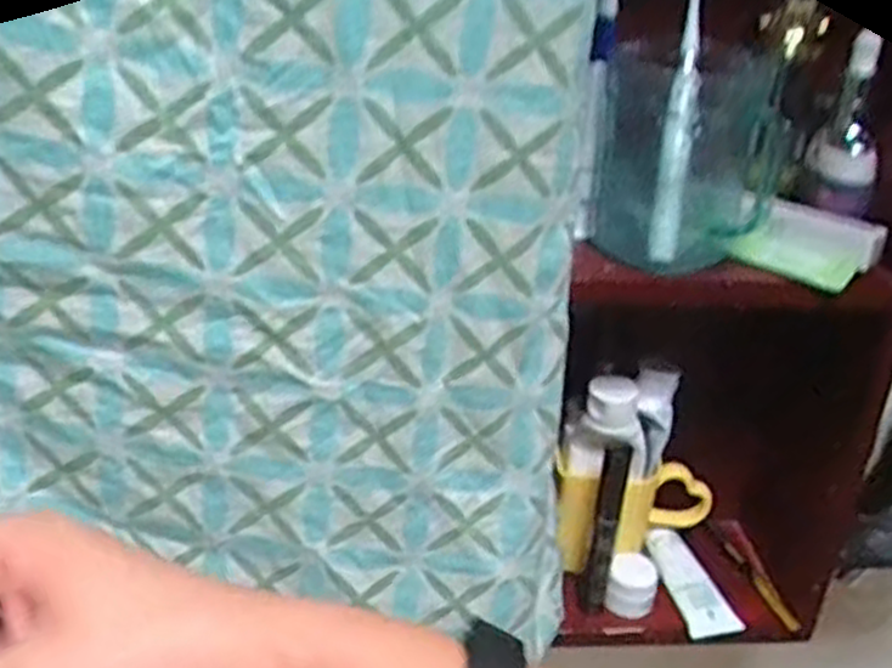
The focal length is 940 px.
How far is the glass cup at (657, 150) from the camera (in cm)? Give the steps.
Endpoints: (672, 52), (672, 276)
True size ≈ 13.2 cm
Size in pixels = 276 - 52 = 224 px
Distance from the camera = focal length · true size / size in pixels = 940 · 13.2 / 224 = 55.4 cm
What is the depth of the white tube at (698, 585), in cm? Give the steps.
Endpoints: (648, 532), (723, 636)
True size ≈ 9.3 cm
Size in pixels = √((723 - 648)² + (636 - 532)²) = 128 px
Distance from the camera = focal length · true size / size in pixels = 940 · 9.3 / 128 = 68.3 cm
